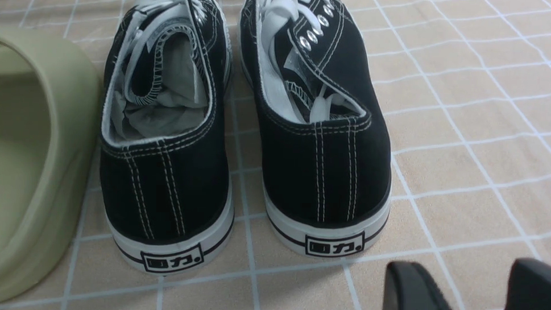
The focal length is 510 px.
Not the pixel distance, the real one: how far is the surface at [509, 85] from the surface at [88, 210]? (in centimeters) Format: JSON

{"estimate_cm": 28.8}

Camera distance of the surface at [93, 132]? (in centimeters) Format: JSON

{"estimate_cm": 30.1}

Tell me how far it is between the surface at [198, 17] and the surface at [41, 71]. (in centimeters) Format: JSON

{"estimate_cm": 8.9}

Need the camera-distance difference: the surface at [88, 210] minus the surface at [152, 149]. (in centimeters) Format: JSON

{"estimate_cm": 7.9}

